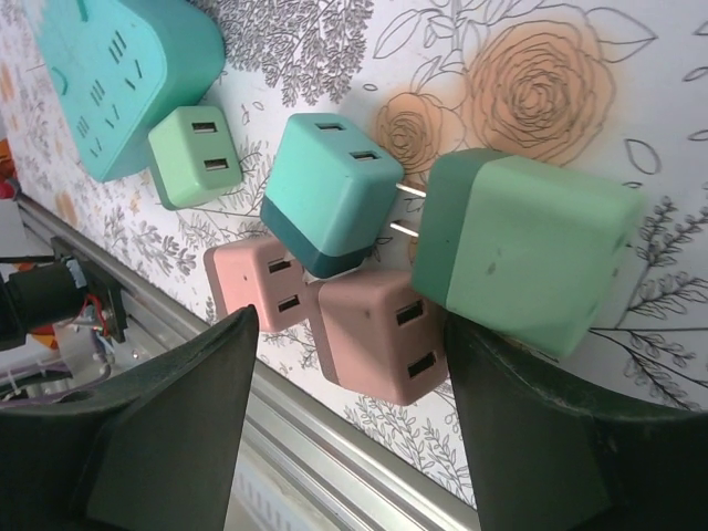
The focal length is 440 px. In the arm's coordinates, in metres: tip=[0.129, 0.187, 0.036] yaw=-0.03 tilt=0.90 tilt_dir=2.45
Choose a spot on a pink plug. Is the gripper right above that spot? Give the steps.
Pink plug: pixel (249, 271)
Going straight down, the gripper lands at: (351, 319)
Error right in the picture ≈ -0.061 m
Error up in the picture ≈ 0.001 m
Picture right, in the arm's axes = (cos(yaw), sin(yaw)) = (cos(-0.03), sin(-0.03)) = (1.000, -0.030)
Picture up, in the arm's axes = (-sin(yaw), cos(yaw)) = (0.030, 1.000)
Move = error right × picture right + error up × picture up = -0.061 × (1.000, -0.030) + 0.001 × (0.030, 1.000) = (-0.061, 0.003) m
Goal = tip + move = (0.129, 0.187) + (-0.061, 0.003) = (0.068, 0.190) m
Distance to move = √((-0.061)² + 0.003²) = 0.061 m
Lined up (within 0.02 m)? 0.061 ≥ 0.02, so no
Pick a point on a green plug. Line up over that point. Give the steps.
Green plug: pixel (524, 237)
Going straight down, the gripper lands at: (351, 319)
Error right in the picture ≈ 0.055 m
Error up in the picture ≈ 0.043 m
Picture right, in the arm's axes = (cos(yaw), sin(yaw)) = (cos(-0.03), sin(-0.03)) = (1.000, -0.030)
Picture up, in the arm's axes = (-sin(yaw), cos(yaw)) = (0.030, 1.000)
Move = error right × picture right + error up × picture up = 0.055 × (1.000, -0.030) + 0.043 × (0.030, 1.000) = (0.056, 0.041) m
Goal = tip + move = (0.129, 0.187) + (0.056, 0.041) = (0.185, 0.228) m
Distance to move = √(0.056² + 0.041²) = 0.069 m
Lined up already (within 0.02 m)? 0.069 ≥ 0.02, so no
